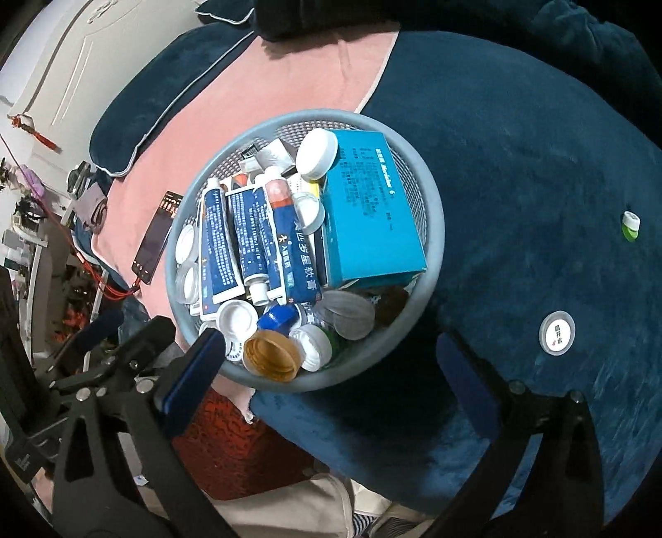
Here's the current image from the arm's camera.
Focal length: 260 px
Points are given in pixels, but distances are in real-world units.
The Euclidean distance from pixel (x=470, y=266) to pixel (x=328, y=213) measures 139 millimetres.
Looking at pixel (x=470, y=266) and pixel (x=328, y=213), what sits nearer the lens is pixel (x=328, y=213).
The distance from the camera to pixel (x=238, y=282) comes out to 166 millimetres.
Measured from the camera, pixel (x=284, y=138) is 248 millimetres away.
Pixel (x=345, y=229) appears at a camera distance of 157 millimetres.
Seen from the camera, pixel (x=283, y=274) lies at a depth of 140 millimetres.
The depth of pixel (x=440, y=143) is 254 millimetres.
